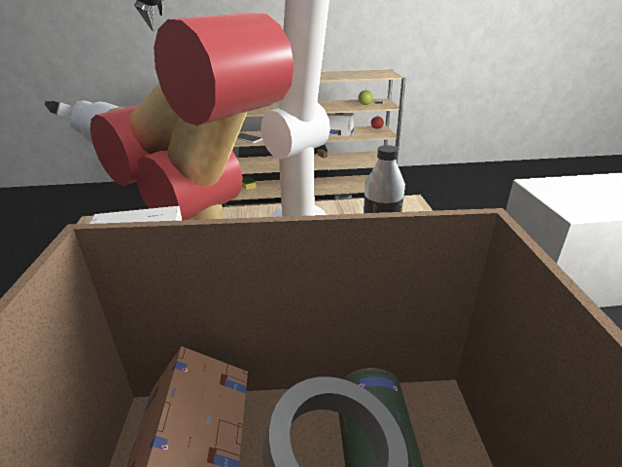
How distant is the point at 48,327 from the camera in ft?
1.003

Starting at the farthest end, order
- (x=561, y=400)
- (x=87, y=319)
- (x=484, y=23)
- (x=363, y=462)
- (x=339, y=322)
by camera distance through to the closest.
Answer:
(x=484, y=23)
(x=339, y=322)
(x=87, y=319)
(x=363, y=462)
(x=561, y=400)

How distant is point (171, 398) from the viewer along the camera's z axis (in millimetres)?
343

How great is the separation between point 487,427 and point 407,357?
0.098 m

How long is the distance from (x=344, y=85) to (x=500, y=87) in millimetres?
971

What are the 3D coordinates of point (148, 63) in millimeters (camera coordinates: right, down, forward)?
(-893, -930, 2262)

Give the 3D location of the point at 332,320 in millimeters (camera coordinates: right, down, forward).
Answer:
(22, 88, 415)

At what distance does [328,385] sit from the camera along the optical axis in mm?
338

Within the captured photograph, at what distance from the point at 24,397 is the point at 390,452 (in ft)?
0.845

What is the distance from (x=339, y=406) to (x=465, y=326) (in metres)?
0.169

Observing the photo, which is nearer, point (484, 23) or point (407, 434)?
point (407, 434)

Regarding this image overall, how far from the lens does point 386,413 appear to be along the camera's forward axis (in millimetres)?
331

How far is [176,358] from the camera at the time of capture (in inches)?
15.06

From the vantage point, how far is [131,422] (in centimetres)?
43.2

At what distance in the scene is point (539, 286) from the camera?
0.302m

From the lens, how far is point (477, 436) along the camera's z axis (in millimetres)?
414

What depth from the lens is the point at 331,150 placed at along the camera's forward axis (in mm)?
2632

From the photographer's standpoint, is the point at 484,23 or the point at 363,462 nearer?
the point at 363,462

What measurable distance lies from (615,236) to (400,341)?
1306mm

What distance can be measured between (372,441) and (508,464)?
130mm

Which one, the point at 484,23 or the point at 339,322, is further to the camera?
the point at 484,23

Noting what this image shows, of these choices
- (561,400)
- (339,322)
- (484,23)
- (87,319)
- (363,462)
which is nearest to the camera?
(561,400)

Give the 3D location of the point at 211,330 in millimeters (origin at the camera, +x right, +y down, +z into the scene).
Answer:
(-100, 97, 413)
